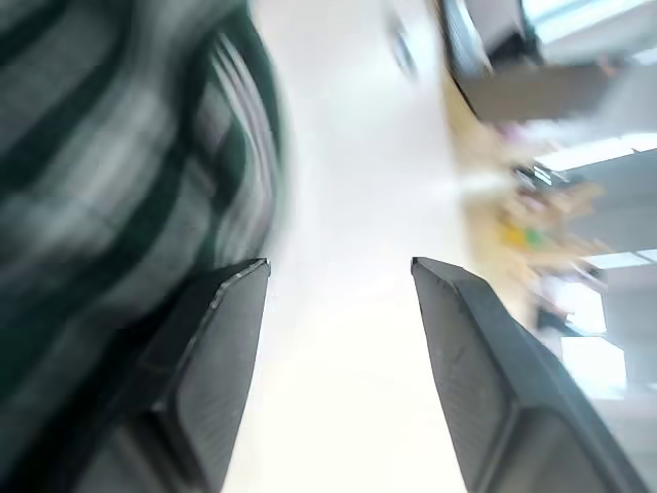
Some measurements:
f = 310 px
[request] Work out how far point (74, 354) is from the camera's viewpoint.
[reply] 0.064 m
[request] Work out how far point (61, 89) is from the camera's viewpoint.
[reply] 0.068 m
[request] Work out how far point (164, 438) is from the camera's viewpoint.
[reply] 0.054 m
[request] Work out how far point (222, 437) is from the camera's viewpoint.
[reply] 0.067 m
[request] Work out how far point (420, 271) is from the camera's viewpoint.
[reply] 0.094 m
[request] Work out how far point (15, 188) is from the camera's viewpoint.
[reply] 0.060 m
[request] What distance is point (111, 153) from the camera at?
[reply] 0.074 m
